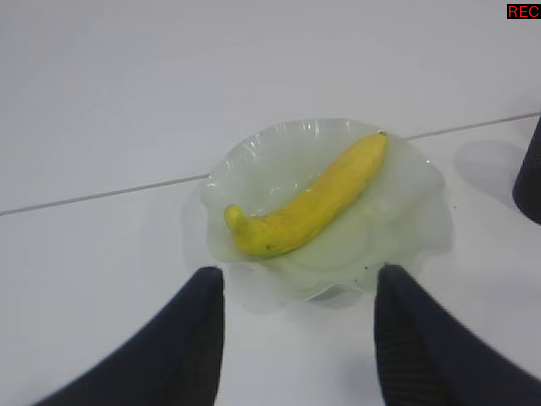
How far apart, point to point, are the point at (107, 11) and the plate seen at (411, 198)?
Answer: 0.630 meters
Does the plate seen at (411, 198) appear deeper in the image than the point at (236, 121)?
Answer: No
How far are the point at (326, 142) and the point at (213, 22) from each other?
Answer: 0.384 meters
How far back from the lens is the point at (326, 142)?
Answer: 0.508 meters
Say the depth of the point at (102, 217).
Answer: 0.515 meters
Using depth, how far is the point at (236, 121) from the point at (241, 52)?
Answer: 0.164 meters
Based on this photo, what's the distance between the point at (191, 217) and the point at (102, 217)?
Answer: 0.090 meters
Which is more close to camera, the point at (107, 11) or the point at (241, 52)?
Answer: The point at (241, 52)
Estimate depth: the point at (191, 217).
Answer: 0.508 meters
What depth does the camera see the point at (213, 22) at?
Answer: 0.782 meters
